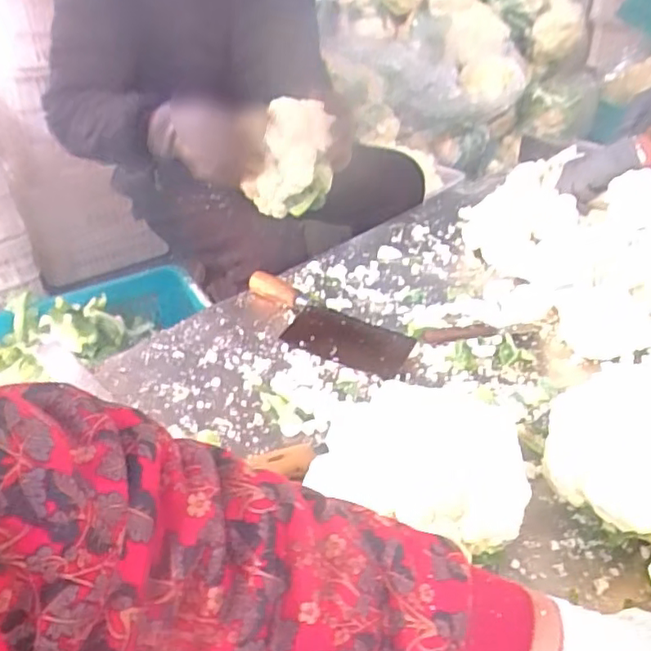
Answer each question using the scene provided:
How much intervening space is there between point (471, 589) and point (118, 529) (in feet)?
0.628

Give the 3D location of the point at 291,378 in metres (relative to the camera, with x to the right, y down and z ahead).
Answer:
(-0.043, 0.067, 0.780)

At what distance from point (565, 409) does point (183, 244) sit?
77.7 centimetres

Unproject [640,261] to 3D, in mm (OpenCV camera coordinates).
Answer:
(462, -94, 901)

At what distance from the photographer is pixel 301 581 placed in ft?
0.965

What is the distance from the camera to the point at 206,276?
1.270 m

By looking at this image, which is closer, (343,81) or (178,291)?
(178,291)

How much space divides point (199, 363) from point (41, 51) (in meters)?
0.815

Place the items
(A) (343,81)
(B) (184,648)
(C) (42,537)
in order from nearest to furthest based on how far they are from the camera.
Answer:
(C) (42,537)
(B) (184,648)
(A) (343,81)

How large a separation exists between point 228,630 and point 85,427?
11.2 cm

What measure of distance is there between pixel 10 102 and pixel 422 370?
1174 millimetres

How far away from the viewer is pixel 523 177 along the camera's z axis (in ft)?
3.962

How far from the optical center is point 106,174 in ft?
4.928

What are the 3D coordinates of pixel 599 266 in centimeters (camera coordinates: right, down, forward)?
(40.6, -8.8, 91.4)

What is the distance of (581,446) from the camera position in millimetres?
609

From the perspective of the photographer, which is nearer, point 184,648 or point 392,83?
point 184,648

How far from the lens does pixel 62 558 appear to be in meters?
0.222

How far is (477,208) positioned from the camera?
1.147 meters

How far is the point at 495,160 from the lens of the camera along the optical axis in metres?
1.920

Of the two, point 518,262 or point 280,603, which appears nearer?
point 280,603

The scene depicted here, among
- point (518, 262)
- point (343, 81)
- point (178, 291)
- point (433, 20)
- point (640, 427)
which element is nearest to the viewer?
point (640, 427)

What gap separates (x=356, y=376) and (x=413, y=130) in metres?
1.136

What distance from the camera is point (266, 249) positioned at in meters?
1.051
